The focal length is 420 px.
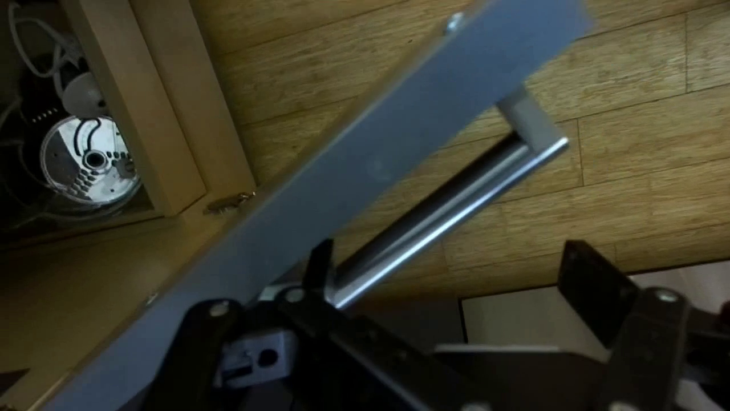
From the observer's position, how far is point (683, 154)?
779 mm

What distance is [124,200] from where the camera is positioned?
698 mm

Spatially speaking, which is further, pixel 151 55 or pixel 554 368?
pixel 151 55

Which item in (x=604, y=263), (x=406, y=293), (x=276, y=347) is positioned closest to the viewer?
(x=276, y=347)

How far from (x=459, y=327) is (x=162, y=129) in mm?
610

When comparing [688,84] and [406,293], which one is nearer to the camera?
[688,84]

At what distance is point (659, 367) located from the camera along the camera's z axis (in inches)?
3.24

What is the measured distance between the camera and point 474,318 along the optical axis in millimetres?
765

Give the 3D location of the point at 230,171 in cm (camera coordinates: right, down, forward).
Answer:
(-25.0, -6.5, 76.1)

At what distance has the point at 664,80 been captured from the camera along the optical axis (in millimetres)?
735

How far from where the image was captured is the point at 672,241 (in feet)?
2.759

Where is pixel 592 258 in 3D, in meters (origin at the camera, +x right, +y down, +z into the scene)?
(0.076, 0.017, 0.142)

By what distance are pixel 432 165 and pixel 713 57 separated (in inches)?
19.95

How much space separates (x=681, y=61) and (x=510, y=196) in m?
0.362

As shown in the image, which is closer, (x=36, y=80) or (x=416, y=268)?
(x=36, y=80)

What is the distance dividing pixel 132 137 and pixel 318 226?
613 millimetres

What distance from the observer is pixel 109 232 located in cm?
69.9

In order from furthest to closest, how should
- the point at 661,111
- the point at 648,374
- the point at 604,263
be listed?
1. the point at 661,111
2. the point at 604,263
3. the point at 648,374

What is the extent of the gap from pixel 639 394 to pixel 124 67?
2.400 ft

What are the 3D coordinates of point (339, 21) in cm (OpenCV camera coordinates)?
(-5.2, -33.1, 74.7)

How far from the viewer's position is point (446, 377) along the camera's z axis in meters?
0.076

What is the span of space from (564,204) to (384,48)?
0.465 m

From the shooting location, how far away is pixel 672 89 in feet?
2.427
